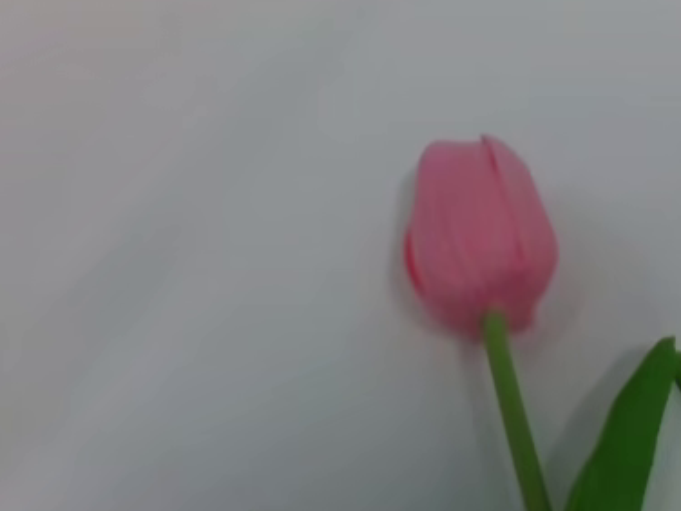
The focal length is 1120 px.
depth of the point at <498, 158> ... 25.1 centimetres
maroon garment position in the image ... not in the image
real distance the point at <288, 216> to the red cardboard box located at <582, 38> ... not found
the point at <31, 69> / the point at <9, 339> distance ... 7.7 centimetres
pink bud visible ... yep
